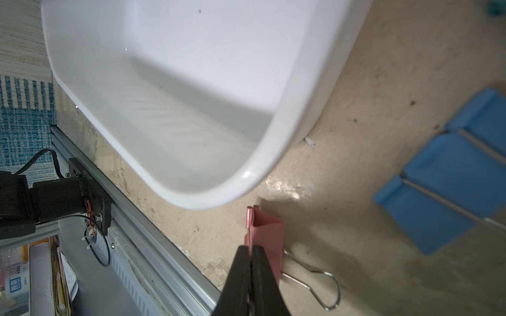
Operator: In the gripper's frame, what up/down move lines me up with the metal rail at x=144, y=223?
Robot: 91mm down
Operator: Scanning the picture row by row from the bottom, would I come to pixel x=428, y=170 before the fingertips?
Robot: no
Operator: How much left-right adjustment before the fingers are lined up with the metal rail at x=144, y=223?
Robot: 140mm to the left
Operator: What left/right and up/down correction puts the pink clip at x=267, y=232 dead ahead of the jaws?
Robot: 9mm to the right, then 8mm up
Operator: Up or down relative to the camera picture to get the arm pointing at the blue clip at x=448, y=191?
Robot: up
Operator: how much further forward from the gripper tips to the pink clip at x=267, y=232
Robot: 9mm
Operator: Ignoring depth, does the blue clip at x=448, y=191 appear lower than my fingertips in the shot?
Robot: no
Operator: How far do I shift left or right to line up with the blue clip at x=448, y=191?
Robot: 71mm to the right
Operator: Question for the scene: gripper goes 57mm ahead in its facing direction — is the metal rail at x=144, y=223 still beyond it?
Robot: yes
